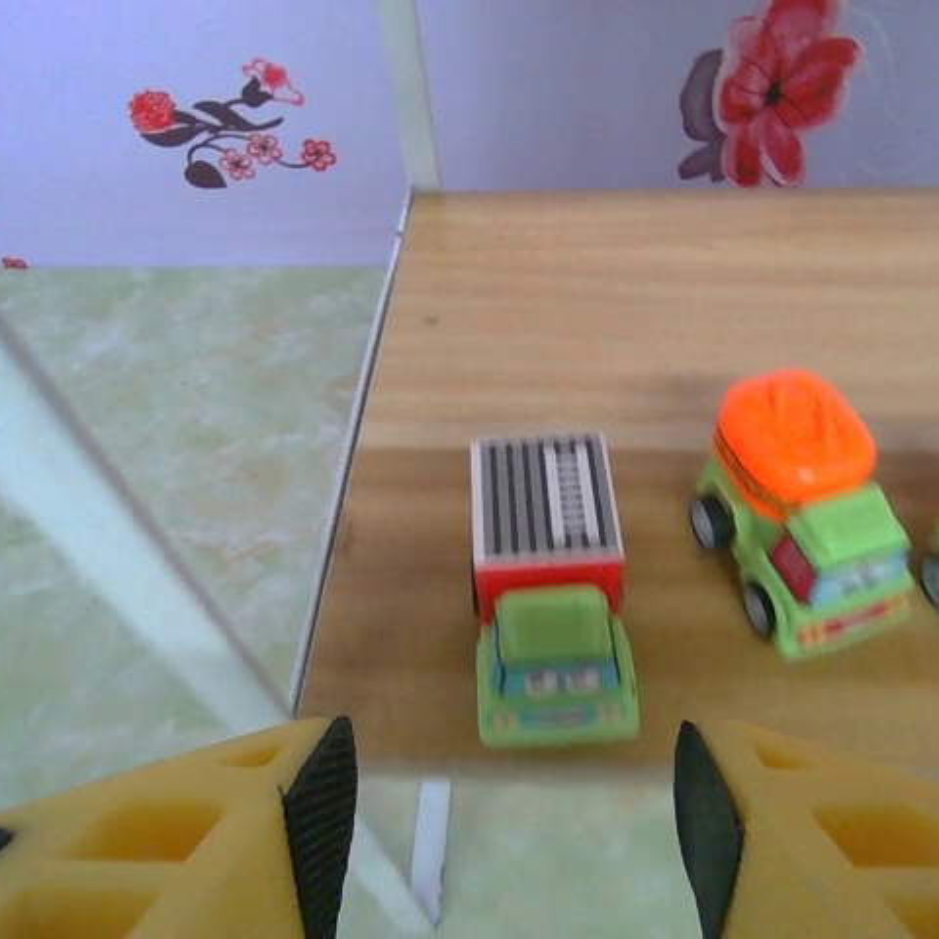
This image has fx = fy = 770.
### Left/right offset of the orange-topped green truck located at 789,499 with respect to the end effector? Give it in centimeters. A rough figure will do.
right 5 cm

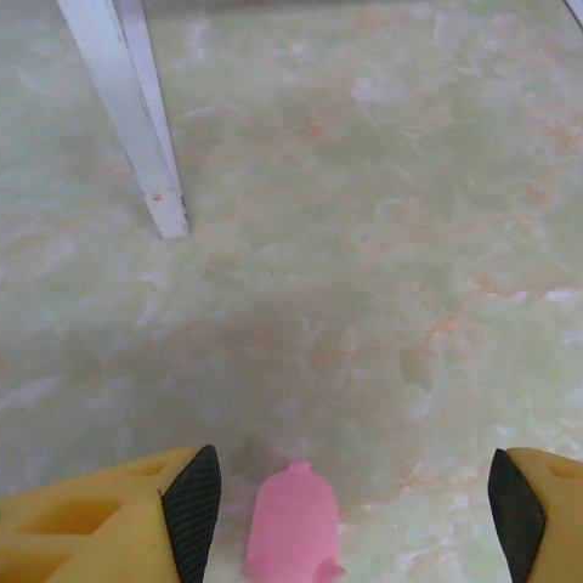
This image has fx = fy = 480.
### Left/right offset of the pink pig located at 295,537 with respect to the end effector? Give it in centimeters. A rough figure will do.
left 2 cm

